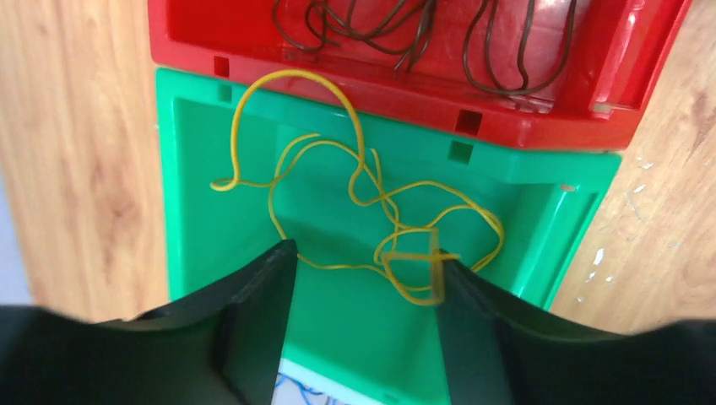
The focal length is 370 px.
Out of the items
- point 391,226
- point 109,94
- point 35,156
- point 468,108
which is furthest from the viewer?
point 35,156

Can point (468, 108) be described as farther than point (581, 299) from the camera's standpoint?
No

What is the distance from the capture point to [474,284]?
0.101 m

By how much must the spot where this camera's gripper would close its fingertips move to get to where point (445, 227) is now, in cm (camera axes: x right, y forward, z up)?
(4.6, 5.4, 0.7)

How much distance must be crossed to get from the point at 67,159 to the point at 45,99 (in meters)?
0.049

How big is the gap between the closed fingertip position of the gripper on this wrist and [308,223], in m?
0.093

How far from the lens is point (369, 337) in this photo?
181 mm

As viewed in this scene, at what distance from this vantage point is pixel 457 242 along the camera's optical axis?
204 mm

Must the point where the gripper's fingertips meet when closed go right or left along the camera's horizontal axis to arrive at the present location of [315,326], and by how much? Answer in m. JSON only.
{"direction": "left", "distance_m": 0.024}

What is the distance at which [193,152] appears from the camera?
160 mm

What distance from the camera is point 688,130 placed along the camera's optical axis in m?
0.152

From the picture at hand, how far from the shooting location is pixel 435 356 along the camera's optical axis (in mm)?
176

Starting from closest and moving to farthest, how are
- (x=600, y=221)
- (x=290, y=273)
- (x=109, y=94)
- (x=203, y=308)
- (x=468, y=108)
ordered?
(x=203, y=308) < (x=468, y=108) < (x=290, y=273) < (x=600, y=221) < (x=109, y=94)

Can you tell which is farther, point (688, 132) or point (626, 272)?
point (626, 272)

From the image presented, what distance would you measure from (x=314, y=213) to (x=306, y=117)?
11.2 cm

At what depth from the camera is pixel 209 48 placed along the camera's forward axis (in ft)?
0.436

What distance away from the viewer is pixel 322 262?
0.229 meters

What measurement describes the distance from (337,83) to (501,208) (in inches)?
4.49

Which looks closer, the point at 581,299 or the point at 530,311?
the point at 530,311

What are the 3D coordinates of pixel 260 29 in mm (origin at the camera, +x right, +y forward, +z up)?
(-51, 177, 86)

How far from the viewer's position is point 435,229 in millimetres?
200

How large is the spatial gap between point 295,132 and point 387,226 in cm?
7.8

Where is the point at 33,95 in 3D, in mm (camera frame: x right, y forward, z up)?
(-269, 292, 90)

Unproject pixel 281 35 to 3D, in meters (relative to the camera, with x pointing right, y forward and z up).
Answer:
(-0.044, 0.191, 0.090)

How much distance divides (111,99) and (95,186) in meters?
0.085

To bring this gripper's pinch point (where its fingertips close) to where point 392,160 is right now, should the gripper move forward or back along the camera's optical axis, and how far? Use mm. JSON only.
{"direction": "forward", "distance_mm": 52}

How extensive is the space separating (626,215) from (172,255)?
219 mm
